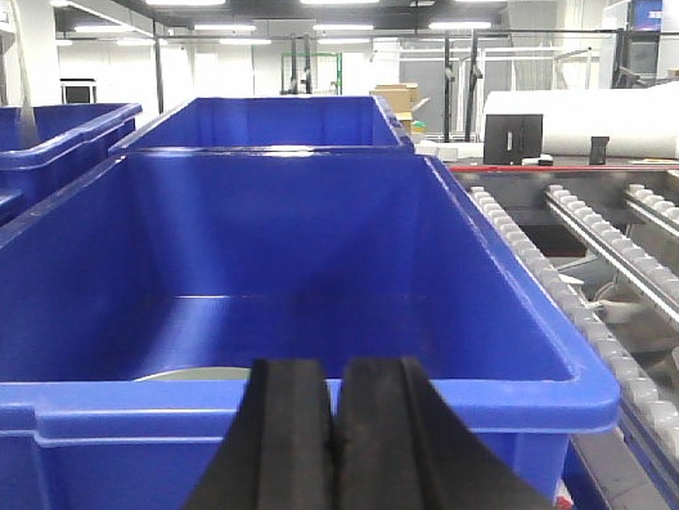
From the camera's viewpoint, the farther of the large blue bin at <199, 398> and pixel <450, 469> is the large blue bin at <199, 398>.
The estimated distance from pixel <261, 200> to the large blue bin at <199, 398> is 44.6 cm.
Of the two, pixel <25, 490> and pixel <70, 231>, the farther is pixel <70, 231>.
